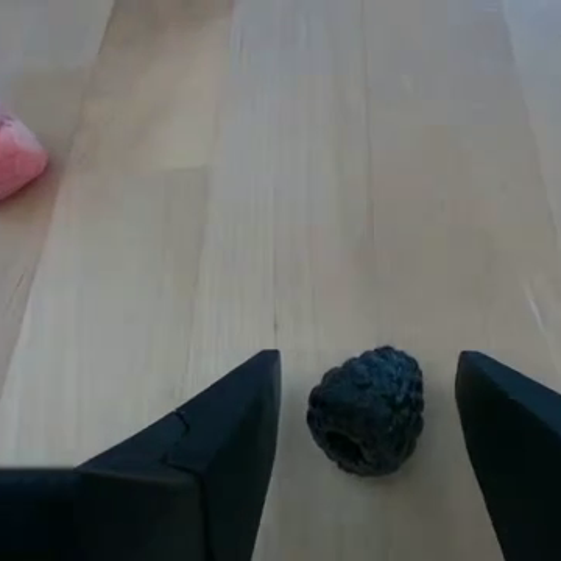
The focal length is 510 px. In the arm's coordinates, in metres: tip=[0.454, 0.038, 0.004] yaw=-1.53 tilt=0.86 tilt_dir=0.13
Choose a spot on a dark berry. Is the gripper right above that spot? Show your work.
Dark berry: pixel (366, 409)
Going straight down, the gripper lands at: (373, 373)
Gap right in the image ≈ -0.001 m
Gap up in the image ≈ -0.010 m
Image right, in the arm's axes = (cos(yaw), sin(yaw)) = (cos(-1.53), sin(-1.53)) = (0.041, -0.999)
Image up, in the arm's axes = (-sin(yaw), cos(yaw)) = (0.999, 0.041)
Move = gap right · image right + gap up · image up = -0.001 · (0.041, -0.999) + (-0.010) · (0.999, 0.041) = (-0.010, 0.001) m
Target = tip + move = (0.454, 0.038) + (-0.010, 0.001) = (0.444, 0.039) m
Distance to move = √((-0.010)² + 0.001²) = 0.010 m
Lined up (within 0.02 m)? 0.010 < 0.02, so yes
